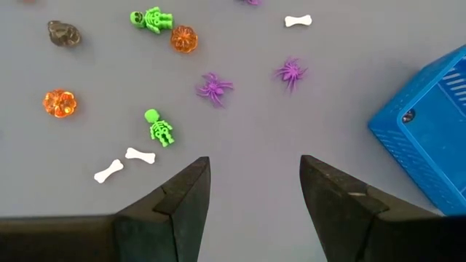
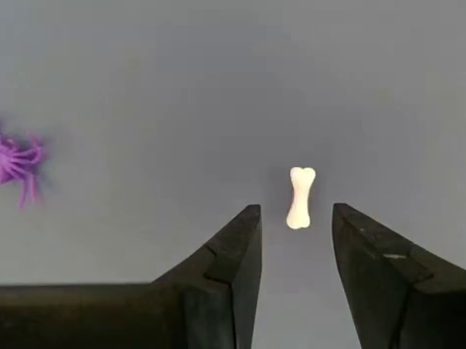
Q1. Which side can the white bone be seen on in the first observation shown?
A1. left

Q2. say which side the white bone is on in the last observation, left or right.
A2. right

